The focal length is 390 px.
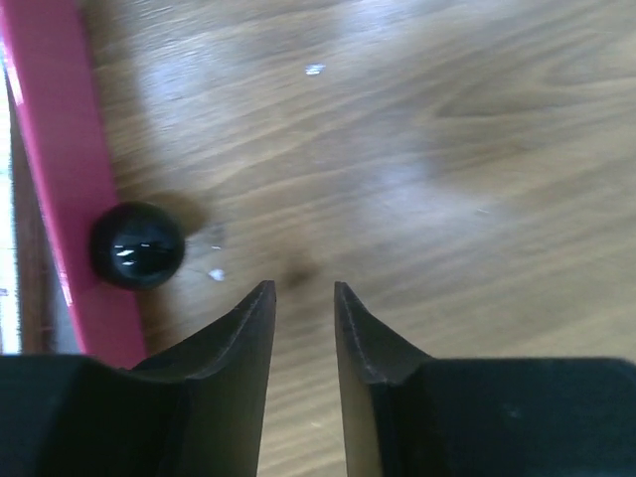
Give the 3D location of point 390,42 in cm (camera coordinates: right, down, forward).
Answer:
(2.6, -7.5, 14.4)

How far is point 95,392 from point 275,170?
0.124 metres

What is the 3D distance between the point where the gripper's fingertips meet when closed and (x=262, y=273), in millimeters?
26

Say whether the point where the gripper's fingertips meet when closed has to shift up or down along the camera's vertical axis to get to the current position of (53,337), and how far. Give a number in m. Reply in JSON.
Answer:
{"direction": "down", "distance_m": 0.020}

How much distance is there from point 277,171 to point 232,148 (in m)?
0.019

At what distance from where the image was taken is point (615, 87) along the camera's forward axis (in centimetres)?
16.1

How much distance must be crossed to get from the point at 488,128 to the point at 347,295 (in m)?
0.094

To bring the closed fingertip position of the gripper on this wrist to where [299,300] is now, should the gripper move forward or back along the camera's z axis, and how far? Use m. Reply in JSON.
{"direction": "forward", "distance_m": 0.024}

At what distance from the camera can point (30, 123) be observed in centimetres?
9.3

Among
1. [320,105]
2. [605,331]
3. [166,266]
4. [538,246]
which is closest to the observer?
[166,266]

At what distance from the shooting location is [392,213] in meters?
0.166

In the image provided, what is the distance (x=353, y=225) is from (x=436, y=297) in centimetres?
5.5

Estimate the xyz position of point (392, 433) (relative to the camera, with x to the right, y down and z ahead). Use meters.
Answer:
(0.009, 0.023, 0.047)

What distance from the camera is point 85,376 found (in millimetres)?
36

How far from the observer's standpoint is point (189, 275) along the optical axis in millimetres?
163

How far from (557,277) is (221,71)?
177 mm

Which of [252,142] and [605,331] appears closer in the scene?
[252,142]

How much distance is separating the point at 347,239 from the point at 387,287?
3.0cm

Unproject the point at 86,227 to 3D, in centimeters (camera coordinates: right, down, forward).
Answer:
(-7.2, -0.5, 12.0)

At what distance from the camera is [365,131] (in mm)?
153

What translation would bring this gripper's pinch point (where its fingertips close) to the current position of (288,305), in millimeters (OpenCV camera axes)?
(-8, 9, 24)

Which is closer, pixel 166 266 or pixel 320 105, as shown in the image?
pixel 166 266

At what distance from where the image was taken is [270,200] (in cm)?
15.7

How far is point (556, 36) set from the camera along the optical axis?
0.151 meters

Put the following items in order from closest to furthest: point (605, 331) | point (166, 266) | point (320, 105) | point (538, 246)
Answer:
point (166, 266) < point (320, 105) < point (538, 246) < point (605, 331)

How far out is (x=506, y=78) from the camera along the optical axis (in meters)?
0.154
